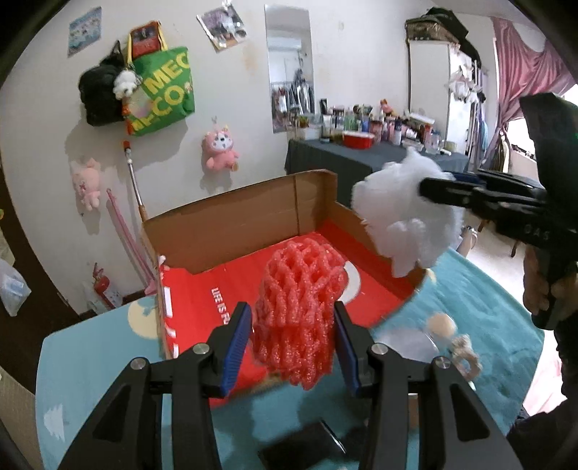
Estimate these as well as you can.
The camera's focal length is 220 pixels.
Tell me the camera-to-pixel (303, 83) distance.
Approximately 41.2 inches

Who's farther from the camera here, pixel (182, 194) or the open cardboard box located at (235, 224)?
Pixel (182, 194)

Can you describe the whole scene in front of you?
A black gripper holds a bundle in red netting or wrapping above a table with a light blue cover, where an open box with a red interior sits. Another black gripper on the right holds something wrapped in clear or whitish plastic. Behind them are a white wall with bags and pink plush toys hanging on it, a mirror, and a dark table crowded with small items.

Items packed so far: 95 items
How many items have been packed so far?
So far, 95 items have been packed.

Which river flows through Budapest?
The Danube

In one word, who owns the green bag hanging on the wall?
Unknown

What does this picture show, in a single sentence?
Two black grippers hold wrapped items near an open, red-lined box on a blue-covered table in a cluttered room.

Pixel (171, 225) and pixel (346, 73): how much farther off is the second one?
Approximately 30.4 inches

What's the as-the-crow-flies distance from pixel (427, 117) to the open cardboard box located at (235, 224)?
Approximately 73.8 inches

